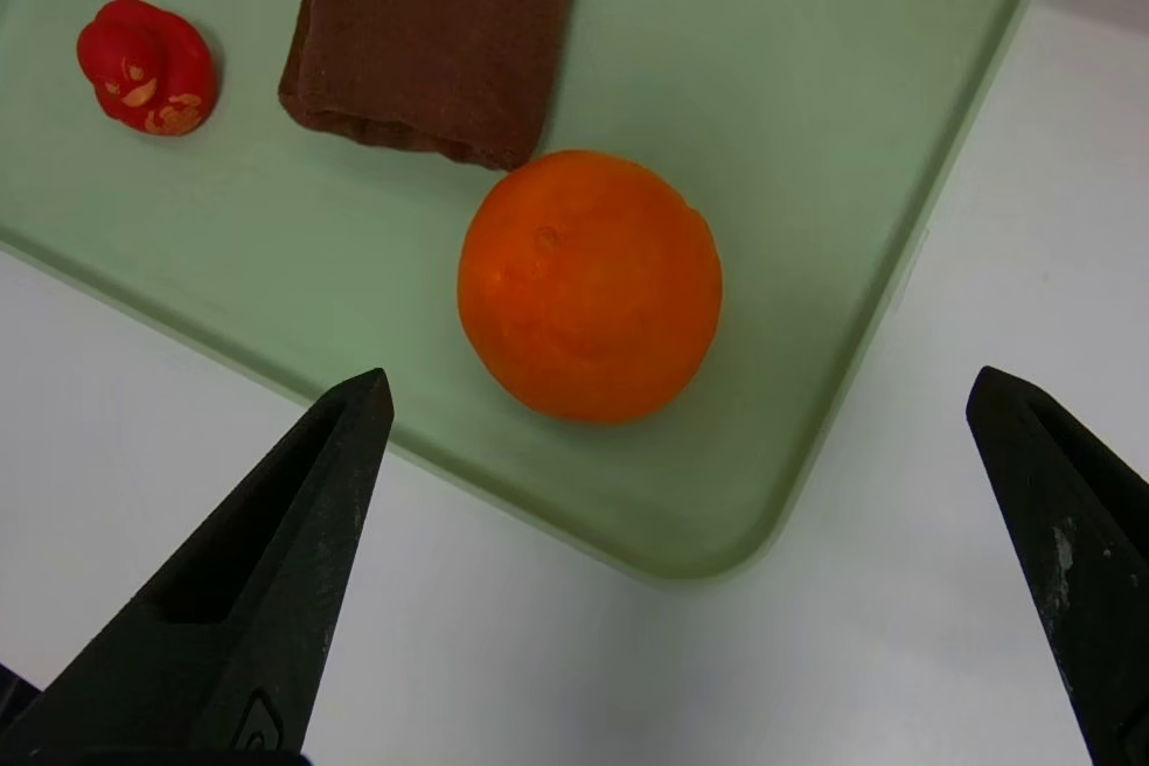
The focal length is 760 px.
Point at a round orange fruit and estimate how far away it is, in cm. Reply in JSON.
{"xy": [591, 283], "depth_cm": 18.9}
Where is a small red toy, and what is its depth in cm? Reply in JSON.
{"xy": [148, 68], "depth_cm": 26.7}
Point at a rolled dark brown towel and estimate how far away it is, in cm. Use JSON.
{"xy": [426, 71], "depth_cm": 22.5}
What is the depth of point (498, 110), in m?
0.233
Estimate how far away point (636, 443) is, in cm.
25.5
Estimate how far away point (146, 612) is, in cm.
7.2
